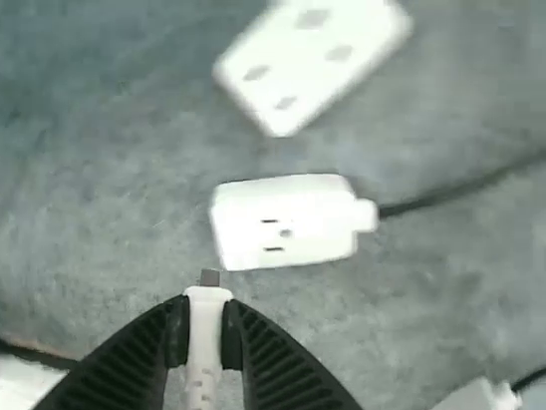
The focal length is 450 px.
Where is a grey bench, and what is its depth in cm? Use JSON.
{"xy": [59, 150], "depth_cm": 17.2}
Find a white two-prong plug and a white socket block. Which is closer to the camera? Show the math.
White two-prong plug: at (205, 340), depth ≈ 12.8 cm
White socket block: at (286, 222), depth ≈ 15.8 cm
Compare the depths: 12.8 < 15.8
Closer: white two-prong plug
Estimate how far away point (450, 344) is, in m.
0.21
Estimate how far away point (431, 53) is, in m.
0.14
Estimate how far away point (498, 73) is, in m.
0.14
